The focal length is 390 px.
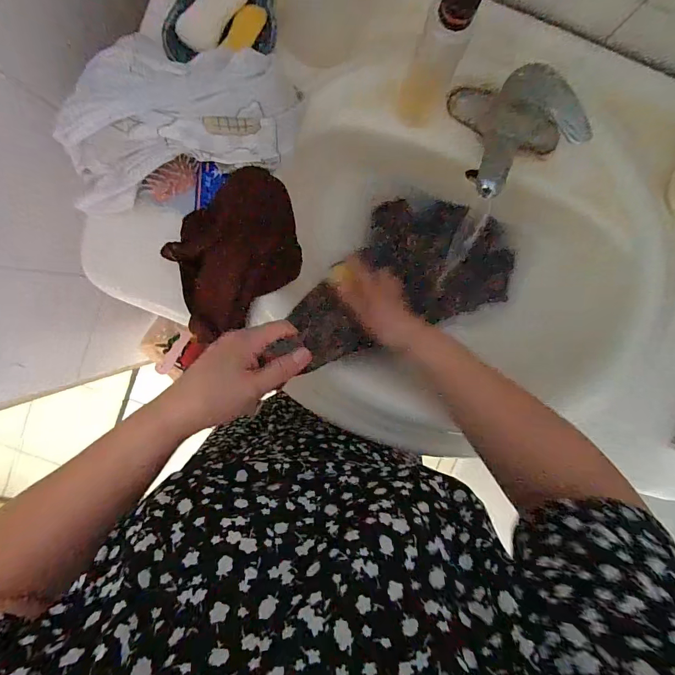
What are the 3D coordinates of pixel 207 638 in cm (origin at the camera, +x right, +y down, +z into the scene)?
(-6.3, 14.7, 18.6)

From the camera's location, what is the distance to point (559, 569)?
0.235 m

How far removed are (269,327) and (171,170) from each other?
0.221 meters

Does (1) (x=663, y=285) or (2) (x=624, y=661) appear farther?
(1) (x=663, y=285)

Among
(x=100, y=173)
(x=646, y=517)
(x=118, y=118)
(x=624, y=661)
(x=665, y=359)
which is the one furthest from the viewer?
(x=665, y=359)

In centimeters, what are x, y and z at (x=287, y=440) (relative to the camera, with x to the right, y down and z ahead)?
(-5.7, 11.9, 44.3)

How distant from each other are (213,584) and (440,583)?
12.6 cm

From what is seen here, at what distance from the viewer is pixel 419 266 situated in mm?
525

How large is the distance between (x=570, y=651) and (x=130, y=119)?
1.586ft

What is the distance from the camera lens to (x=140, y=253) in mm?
439

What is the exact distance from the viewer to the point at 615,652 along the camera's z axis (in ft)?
0.605

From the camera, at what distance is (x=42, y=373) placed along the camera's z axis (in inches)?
24.47

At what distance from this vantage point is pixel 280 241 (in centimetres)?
42.6

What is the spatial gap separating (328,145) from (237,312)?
0.871 feet

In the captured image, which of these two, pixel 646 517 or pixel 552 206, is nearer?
pixel 646 517

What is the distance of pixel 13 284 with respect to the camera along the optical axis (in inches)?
19.40

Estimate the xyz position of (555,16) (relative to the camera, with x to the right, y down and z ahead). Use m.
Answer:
(0.228, -0.335, 0.409)

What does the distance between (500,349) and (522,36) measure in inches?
14.51

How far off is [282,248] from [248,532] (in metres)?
0.288

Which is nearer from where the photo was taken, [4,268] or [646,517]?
[646,517]

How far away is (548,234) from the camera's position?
495 mm

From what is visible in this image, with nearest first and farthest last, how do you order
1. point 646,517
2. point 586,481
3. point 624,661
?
point 624,661 < point 646,517 < point 586,481

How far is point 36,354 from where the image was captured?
592mm
